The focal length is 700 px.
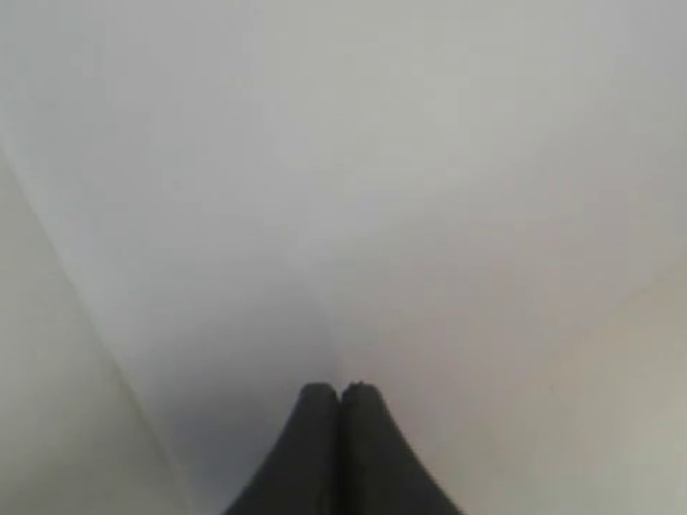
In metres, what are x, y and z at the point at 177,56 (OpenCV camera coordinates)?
(-0.031, -0.037, 0.128)

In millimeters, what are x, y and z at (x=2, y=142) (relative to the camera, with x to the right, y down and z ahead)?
(-55, -18, 112)

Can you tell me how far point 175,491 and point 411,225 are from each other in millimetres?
70

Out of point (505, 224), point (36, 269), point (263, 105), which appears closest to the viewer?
point (36, 269)

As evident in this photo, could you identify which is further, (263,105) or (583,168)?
(583,168)

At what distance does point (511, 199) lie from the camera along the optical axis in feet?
0.533

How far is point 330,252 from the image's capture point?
13.7 centimetres

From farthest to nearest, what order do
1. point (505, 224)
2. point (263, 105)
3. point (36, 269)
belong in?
point (505, 224) > point (263, 105) > point (36, 269)

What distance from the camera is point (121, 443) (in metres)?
0.111

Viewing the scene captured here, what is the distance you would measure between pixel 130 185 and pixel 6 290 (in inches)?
1.03

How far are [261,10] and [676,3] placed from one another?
13.4cm

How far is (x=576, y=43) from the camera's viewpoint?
0.595 ft

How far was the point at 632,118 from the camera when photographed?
18.7 centimetres

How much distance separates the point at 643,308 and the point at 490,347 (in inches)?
2.00

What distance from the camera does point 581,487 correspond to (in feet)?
0.507

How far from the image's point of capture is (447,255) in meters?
0.150

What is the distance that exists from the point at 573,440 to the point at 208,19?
4.60 inches

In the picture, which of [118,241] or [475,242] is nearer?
[118,241]

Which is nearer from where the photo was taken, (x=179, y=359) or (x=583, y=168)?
(x=179, y=359)

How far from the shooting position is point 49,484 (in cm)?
10.5

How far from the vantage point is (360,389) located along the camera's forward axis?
0.113 m

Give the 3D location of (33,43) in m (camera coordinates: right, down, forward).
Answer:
(-0.052, -0.036, 0.116)
